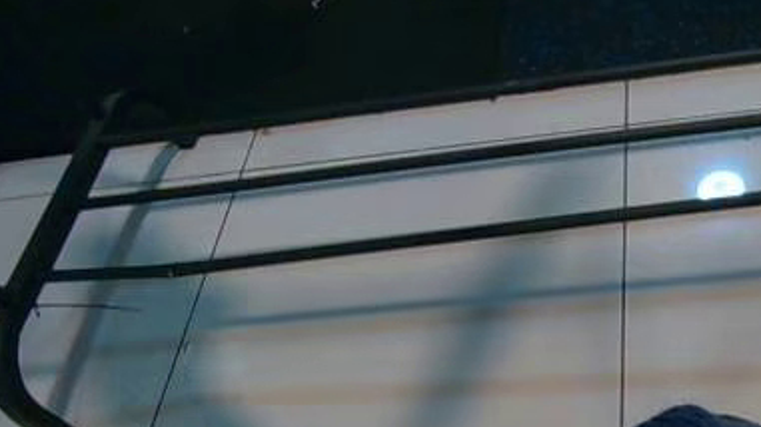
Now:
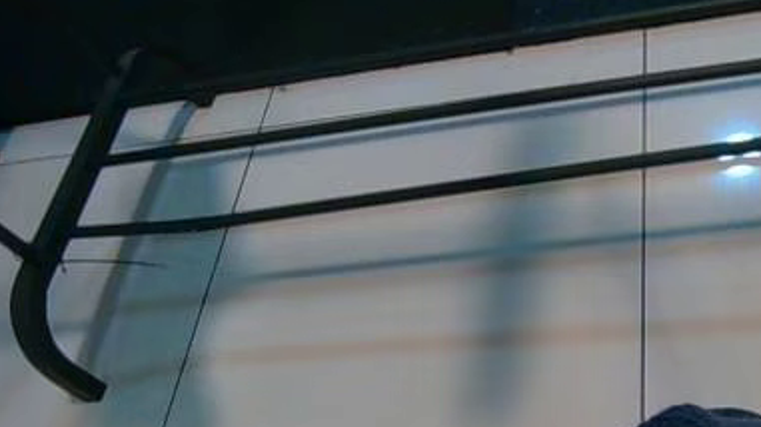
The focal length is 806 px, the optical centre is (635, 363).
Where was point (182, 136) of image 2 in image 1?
[163, 179]
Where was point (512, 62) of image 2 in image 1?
[496, 111]
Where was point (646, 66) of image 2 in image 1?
[627, 119]
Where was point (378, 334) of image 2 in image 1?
[356, 381]
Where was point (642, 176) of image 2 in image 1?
[622, 228]
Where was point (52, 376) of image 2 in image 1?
[21, 420]
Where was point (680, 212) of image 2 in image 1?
[659, 263]
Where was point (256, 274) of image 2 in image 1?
[233, 319]
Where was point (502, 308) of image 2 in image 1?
[481, 357]
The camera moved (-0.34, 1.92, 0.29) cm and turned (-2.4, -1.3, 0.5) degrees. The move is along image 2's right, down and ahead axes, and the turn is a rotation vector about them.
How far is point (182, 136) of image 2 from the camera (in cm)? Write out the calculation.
In image 1: (163, 179)
Lens distortion: small
Corrected for the turn = (163, 179) rotated by (2.4, 1.3, -0.5) degrees = (181, 150)
Parallax in y = 150 - 136 = 14 px
Pixels from centre = 150 - 363 = -213 px
Depth = (focal length × move down - pixels from centre × move ahead) / parallax = (806 × 1.92 - (-213) × 0.29) / 14 = (1547.52 - (-61.77)) / 14 = 1609.29 / 14 = 114.9 cm
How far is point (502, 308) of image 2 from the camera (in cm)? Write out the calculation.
In image 1: (481, 357)
Lens distortion: small
Corrected for the turn = (481, 357) rotated by (2.4, 1.3, -0.5) degrees = (500, 325)
Parallax in y = 325 - 308 = 17 px
Pixels from centre = 325 - 363 = -38 px
Depth = (focal length × move down - pixels from centre × move ahead) / parallax = (806 × 1.92 - (-38) × 0.29) / 17 = (1547.52 - (-11.02)) / 17 = 1558.54 / 17 = 91.7 cm
